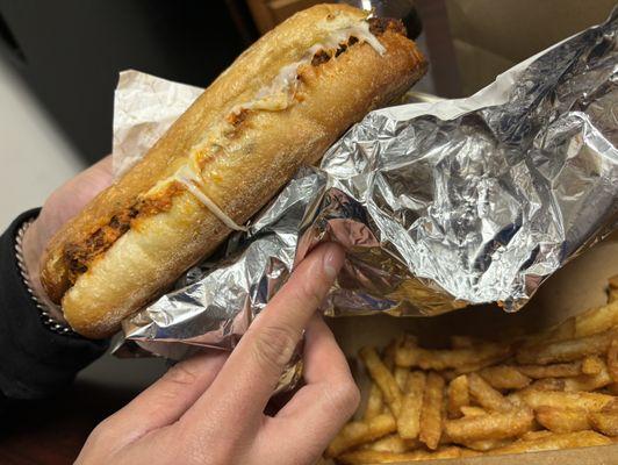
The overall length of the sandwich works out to 8 inches.
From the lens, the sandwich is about 16 inches away.
